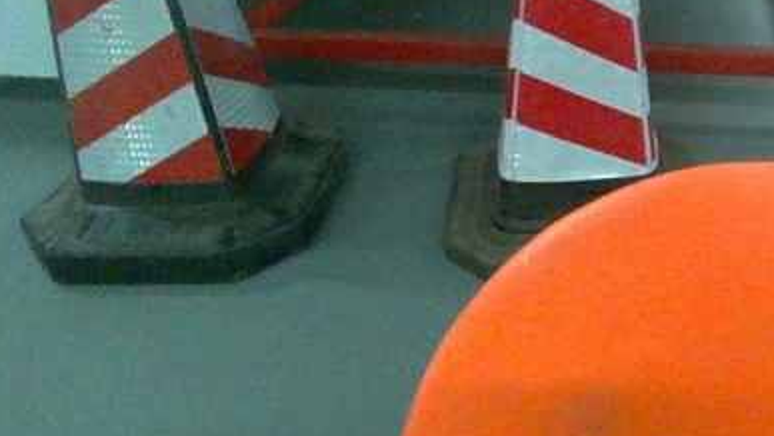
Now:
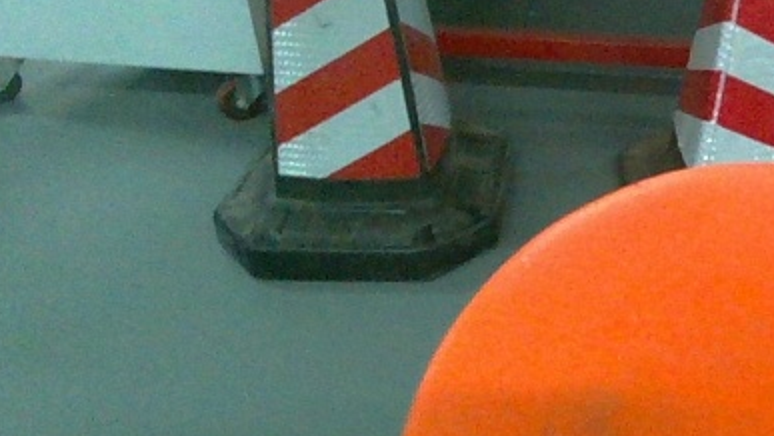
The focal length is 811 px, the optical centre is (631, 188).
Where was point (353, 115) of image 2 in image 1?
[148, 118]
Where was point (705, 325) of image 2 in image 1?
moved
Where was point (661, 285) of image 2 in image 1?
moved
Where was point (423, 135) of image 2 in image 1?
[225, 138]
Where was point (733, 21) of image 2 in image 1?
[521, 19]
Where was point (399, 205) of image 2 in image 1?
[205, 207]
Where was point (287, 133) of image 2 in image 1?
[84, 138]
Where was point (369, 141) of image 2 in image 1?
[167, 145]
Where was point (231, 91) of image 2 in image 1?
hidden
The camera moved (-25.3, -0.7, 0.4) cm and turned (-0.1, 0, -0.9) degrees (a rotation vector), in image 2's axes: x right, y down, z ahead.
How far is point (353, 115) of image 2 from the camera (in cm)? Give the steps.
In image 1: (148, 118)
Lens distortion: small
Without the rotation = (148, 118) rotated by (0.1, 0, 0.9) degrees = (149, 109)
Parallax in x = 149 − 353 = -204 px
Pixels from centre = 149 − 631 = -482 px
Depth = (focal length × move right − pixels from centre × move ahead) ÷ parallax = (811 × (-25.3) − (-482) × 0.4) ÷ (-204) = (-20518.3 − (-192.8)) ÷ (-204) = -20325.5 ÷ (-204) = 99.6 cm
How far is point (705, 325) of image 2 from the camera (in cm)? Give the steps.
In image 1: it moved, so can't triangulate
Depth by eye ≈ 8.2 cm
